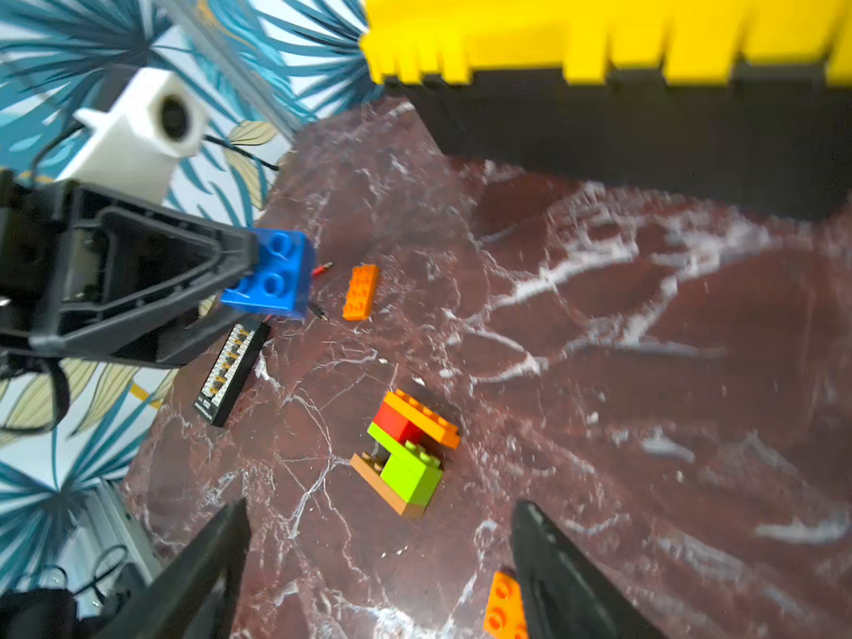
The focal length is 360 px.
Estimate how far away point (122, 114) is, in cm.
17.6
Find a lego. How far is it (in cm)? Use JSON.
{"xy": [273, 291], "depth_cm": 14.6}
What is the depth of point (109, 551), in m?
0.515
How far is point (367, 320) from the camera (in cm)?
41.2
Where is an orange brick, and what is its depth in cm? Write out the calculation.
Position in the image: (443, 431)
Edge pixels: (386, 394), (459, 442)
Apparent size = √((459 - 386)² + (442 - 394)²) = 87 px
Real size ≈ 7.0 cm
Distance = focal length · real size / apparent size = 360 · 7.0 / 87 = 29.0 cm
